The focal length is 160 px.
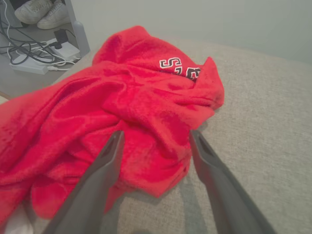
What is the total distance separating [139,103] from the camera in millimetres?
101

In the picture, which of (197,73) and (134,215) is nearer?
(134,215)

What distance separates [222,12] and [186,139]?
520mm

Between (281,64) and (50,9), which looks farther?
(50,9)

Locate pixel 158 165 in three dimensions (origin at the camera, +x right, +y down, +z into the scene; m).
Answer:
(0.001, 0.031, 0.101)

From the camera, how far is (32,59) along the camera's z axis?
874 mm

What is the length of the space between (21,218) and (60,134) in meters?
0.072

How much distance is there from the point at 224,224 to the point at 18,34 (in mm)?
1492

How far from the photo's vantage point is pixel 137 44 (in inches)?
5.43

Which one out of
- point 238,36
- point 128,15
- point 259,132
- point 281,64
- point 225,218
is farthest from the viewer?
point 128,15

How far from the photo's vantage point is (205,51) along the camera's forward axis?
268mm

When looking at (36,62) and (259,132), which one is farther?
(36,62)

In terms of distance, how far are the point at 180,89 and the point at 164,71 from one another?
0.93 inches

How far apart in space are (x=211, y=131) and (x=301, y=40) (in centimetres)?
54.8

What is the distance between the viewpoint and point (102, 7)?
57.0cm

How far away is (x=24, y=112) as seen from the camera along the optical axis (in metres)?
0.095

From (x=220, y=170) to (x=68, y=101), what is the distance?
0.093m

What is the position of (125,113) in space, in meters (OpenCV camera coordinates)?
(-0.019, -0.002, 0.101)

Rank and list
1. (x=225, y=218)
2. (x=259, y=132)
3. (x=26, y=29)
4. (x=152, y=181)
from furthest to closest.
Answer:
(x=26, y=29), (x=259, y=132), (x=152, y=181), (x=225, y=218)

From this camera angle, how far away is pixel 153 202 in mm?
116

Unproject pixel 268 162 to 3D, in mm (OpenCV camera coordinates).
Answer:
(96, 39, 135)

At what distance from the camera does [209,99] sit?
5.59 inches

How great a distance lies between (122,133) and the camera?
0.317ft
